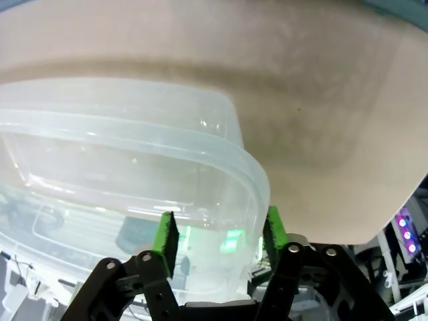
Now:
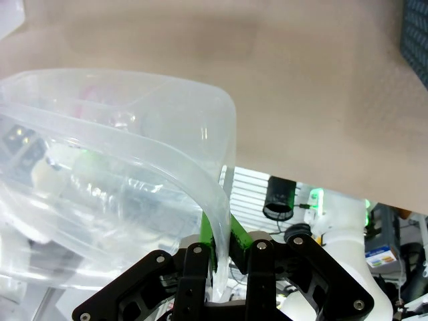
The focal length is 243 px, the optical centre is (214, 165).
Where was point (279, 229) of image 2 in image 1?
hidden
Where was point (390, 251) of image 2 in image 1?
hidden
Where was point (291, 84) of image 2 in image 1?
[23, 75]
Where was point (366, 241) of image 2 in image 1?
hidden
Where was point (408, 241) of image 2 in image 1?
[369, 246]
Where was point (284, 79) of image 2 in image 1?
[15, 72]
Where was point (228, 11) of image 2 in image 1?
out of view
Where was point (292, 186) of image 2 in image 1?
hidden
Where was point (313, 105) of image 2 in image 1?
[53, 98]
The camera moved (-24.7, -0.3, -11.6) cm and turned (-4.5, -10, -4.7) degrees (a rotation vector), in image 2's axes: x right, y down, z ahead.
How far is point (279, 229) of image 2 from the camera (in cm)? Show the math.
Same point in image 1: hidden, so can't triangulate
Depth ≈ 77.8 cm
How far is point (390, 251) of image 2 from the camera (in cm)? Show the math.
Same point in image 1: hidden, so can't triangulate
Depth ≈ 117.4 cm
